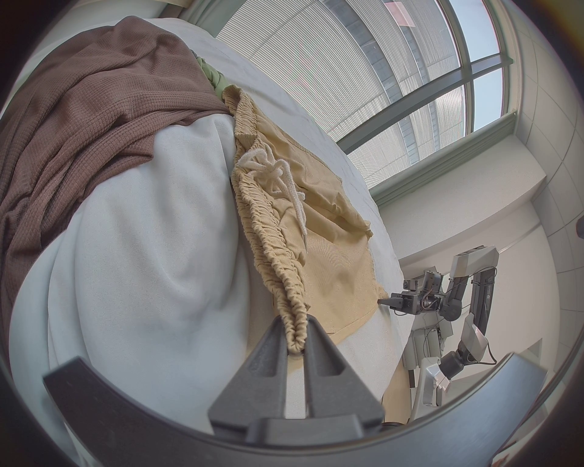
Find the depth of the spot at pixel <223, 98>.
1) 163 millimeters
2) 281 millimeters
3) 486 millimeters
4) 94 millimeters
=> 1
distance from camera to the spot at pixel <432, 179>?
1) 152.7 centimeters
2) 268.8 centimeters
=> 1
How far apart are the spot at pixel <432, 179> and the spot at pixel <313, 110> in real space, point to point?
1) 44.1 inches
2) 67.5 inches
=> 2
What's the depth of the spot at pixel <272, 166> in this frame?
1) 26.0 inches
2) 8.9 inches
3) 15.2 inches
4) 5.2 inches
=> 4
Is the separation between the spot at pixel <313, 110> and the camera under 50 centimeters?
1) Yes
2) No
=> 2
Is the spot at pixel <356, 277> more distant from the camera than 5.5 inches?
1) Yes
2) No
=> 1
